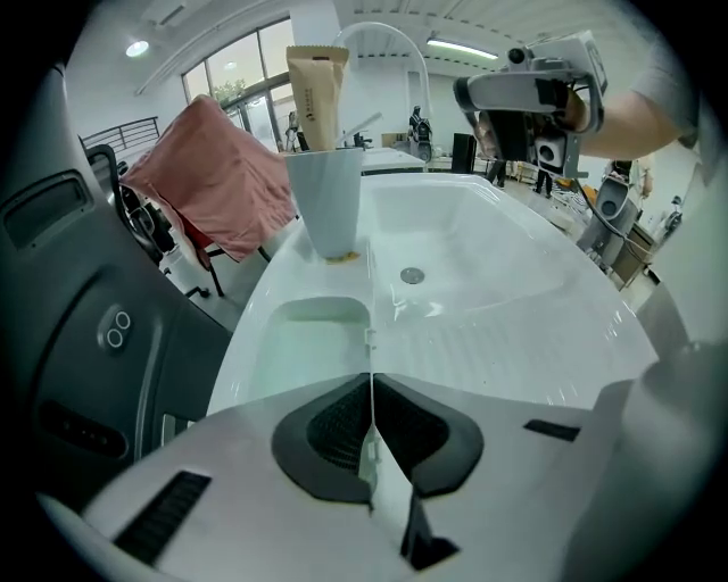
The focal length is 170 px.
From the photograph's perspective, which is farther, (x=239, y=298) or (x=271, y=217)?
(x=239, y=298)

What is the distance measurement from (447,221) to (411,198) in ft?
0.412

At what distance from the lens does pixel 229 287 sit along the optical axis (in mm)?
995

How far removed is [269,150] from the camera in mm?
555

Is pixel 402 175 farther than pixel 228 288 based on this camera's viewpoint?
No

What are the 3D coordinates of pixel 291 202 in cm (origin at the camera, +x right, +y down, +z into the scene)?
(-42.6, -50.4, 88.3)

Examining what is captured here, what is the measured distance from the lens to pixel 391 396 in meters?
0.072

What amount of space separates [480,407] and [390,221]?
48.0cm

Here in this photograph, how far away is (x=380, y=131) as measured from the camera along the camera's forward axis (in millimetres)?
3158

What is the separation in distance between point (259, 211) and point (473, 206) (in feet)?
2.501

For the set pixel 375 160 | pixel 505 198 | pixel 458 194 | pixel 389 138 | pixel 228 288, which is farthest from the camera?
pixel 389 138

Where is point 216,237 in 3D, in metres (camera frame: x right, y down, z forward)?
(-0.626, -0.224, 0.572)

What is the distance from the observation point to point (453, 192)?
404 millimetres

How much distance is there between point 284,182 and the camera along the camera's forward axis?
29.80 inches

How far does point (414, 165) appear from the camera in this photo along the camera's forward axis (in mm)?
746

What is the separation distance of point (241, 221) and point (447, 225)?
76.0 centimetres

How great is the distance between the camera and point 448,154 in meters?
3.210
